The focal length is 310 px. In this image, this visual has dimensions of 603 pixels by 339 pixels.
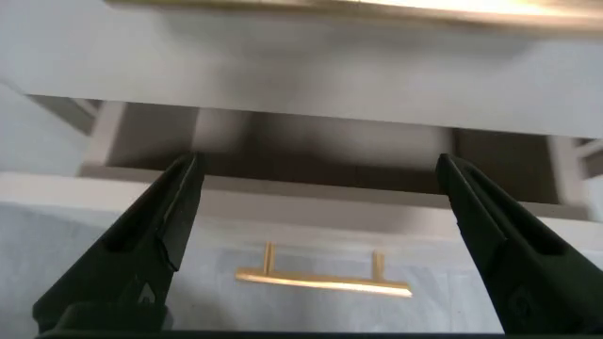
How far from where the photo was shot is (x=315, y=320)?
0.611m

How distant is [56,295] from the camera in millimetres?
70

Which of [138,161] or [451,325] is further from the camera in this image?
[451,325]

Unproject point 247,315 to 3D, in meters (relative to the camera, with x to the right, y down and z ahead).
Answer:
(-0.106, 0.295, 0.614)

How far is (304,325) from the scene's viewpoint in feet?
2.001

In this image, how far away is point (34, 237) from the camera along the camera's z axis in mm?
682

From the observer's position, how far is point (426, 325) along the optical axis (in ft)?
1.968

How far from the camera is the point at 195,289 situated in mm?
631

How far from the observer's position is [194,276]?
0.639 metres

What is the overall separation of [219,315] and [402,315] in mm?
367

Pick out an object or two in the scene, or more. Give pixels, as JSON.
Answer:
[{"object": "brass handle", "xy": [325, 281]}]

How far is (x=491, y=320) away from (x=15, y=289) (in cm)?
98.1

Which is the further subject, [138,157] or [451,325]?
[451,325]

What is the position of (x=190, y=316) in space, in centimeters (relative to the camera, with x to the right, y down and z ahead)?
(-22.0, 29.7, 61.4)

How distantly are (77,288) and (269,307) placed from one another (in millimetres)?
603

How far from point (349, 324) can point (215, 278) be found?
286 mm

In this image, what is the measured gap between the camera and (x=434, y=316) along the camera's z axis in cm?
60.4
